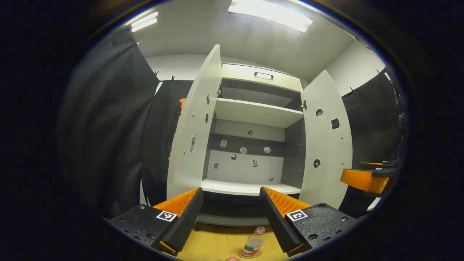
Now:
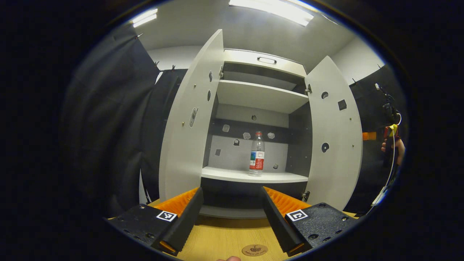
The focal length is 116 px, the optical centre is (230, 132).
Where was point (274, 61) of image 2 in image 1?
[271, 77]
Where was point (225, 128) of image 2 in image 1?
[223, 143]
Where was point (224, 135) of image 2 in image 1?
[222, 150]
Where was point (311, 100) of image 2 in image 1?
[306, 117]
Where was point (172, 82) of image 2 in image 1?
[171, 93]
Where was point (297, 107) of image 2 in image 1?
[293, 122]
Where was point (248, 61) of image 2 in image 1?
[245, 77]
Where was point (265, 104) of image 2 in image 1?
[261, 120]
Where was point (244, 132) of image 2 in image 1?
[241, 146]
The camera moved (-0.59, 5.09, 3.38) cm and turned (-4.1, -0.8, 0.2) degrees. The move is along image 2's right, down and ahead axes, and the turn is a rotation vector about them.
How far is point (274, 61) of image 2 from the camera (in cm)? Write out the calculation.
Match in image 1: (271, 77)
Lens distortion: too large to triangulate
Estimated depth: about 48.9 cm
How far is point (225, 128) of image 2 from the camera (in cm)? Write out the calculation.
Match in image 1: (223, 143)
Lens distortion: small
Corrected for the turn = (223, 143) rotated by (4.1, 0.8, -0.2) degrees = (225, 135)
Shift in y = 135 - 128 = 7 px, too small to triangulate
Estimated depth: about 69.4 cm
